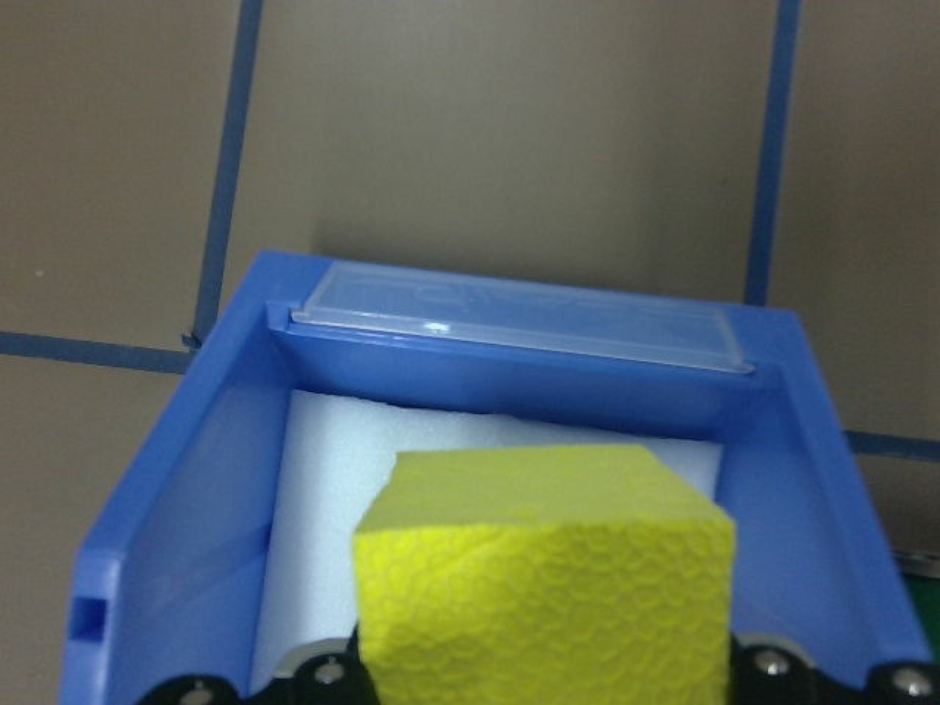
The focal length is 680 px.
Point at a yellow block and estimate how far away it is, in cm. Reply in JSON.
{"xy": [545, 580], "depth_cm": 11.5}
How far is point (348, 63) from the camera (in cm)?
32.3
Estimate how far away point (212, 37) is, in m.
0.33
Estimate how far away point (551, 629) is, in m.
0.12
